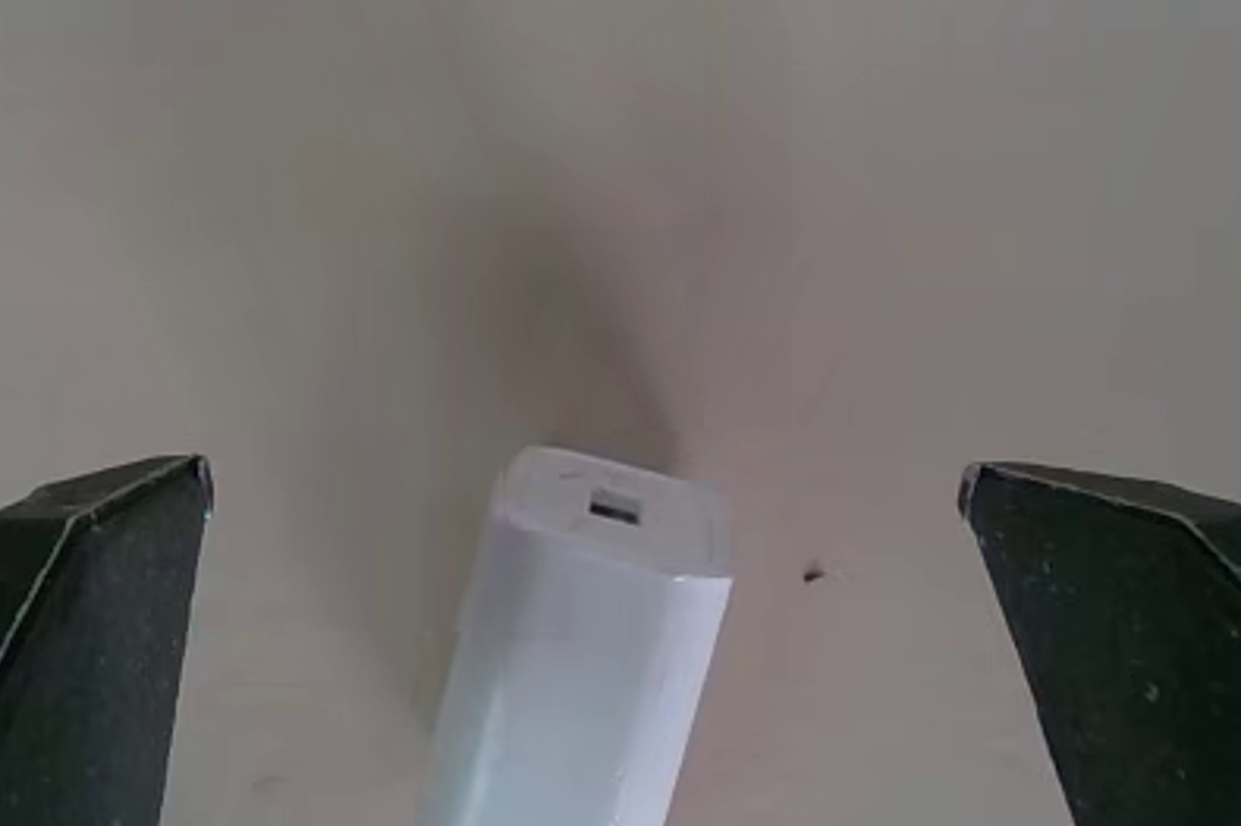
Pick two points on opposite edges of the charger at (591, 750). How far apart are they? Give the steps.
Real size ~ 2.6 cm
Opposite edges: (440, 710), (677, 774)
Apparent size = sqrt((677 - 440)**2 + (774 - 710)**2) = 245 px
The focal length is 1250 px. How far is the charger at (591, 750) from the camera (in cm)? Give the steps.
Distance = focal length * real size / apparent size = 1250 * 2.6 / 245 = 13.3 cm
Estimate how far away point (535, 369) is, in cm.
15.5
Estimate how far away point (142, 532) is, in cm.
8.8
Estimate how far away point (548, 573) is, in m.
0.127
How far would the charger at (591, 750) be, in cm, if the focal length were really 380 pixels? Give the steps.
Distance = focal length * real size / apparent size = 380 * 2.6 / 245 = 4.0 cm
